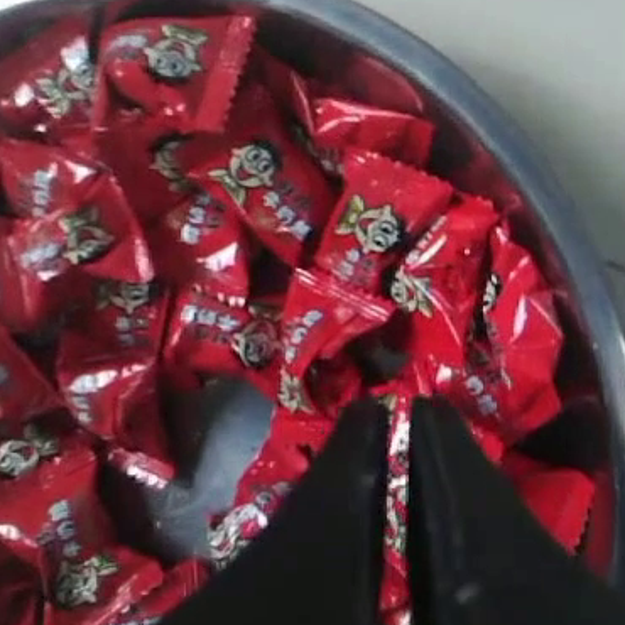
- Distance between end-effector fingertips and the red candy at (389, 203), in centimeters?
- Around 8 centimeters, I'd say.
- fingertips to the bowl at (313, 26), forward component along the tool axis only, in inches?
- About 4 inches, forward only.
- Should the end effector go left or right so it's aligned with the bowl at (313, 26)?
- left
